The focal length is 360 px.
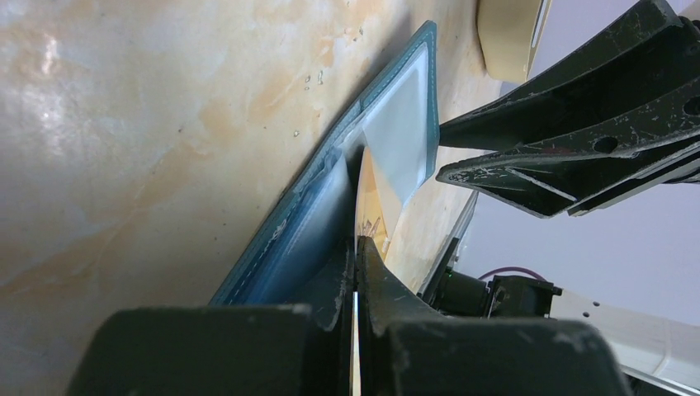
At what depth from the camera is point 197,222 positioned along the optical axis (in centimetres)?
8.2

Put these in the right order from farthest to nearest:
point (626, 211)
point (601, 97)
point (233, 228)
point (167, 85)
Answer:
point (626, 211) → point (601, 97) → point (233, 228) → point (167, 85)

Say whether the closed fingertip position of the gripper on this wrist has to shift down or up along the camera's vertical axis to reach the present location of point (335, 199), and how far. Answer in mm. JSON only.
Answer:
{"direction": "up", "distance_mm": 19}

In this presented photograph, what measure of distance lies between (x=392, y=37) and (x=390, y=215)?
3.39 inches

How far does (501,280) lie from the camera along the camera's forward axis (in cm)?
48.4

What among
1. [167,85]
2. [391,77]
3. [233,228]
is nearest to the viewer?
[167,85]

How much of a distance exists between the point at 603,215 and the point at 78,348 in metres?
0.801

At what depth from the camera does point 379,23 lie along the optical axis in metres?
0.135

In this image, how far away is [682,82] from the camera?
16.0 centimetres

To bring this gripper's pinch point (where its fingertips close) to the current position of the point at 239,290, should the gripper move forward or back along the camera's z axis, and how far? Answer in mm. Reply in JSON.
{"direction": "back", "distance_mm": 51}

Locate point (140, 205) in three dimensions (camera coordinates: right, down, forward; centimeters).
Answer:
(-4.1, 0.1, 6.8)

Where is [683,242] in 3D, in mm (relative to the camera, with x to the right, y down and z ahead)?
(583, 80, 628)

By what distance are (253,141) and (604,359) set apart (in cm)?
8.2

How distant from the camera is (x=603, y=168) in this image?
185 millimetres

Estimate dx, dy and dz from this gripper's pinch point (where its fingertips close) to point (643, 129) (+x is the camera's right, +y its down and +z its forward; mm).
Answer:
(127, -50, 7)

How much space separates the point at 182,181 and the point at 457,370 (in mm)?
66

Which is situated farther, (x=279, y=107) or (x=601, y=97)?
(x=601, y=97)

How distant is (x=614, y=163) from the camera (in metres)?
0.180

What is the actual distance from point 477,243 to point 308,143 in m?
0.772

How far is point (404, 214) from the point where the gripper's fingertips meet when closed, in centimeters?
10.7

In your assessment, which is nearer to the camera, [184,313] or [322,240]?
[184,313]

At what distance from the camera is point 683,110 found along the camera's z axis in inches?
5.82

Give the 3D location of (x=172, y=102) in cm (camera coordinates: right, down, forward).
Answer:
(-3.5, -1.8, 6.8)

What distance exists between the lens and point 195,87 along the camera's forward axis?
71 millimetres

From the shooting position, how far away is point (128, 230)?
0.067 m

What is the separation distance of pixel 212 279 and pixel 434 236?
34.1 centimetres

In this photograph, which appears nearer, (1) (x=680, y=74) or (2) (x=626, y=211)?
(1) (x=680, y=74)
